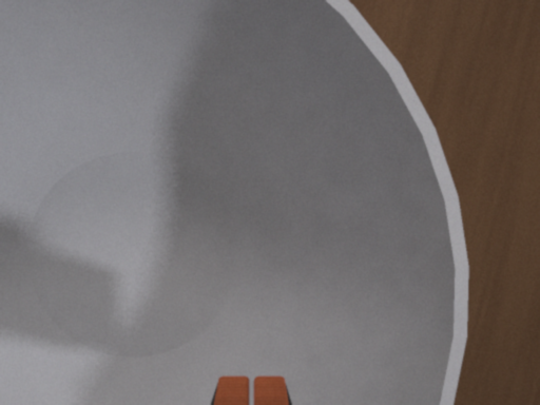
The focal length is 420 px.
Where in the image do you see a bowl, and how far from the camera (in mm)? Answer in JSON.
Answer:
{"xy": [220, 208], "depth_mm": 144}

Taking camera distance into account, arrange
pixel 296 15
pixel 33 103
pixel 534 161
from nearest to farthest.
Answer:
pixel 296 15 < pixel 33 103 < pixel 534 161

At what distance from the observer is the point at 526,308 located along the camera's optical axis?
0.510ft

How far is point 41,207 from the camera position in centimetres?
14.2

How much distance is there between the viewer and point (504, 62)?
14.9cm

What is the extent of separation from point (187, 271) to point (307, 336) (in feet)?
0.151

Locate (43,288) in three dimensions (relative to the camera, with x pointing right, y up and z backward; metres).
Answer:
(-0.077, -0.029, -0.144)

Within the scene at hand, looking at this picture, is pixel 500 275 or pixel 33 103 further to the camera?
pixel 500 275

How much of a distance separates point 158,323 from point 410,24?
5.33 inches

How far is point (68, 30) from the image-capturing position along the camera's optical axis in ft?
0.383

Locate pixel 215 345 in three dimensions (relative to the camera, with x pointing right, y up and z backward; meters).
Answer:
(-0.019, -0.049, -0.146)

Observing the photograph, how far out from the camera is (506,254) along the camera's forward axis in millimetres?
154

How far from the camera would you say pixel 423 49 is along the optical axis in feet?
0.484

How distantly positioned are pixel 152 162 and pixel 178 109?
0.81 inches

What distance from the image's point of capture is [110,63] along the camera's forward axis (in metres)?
0.126

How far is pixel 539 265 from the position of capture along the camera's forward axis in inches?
6.08
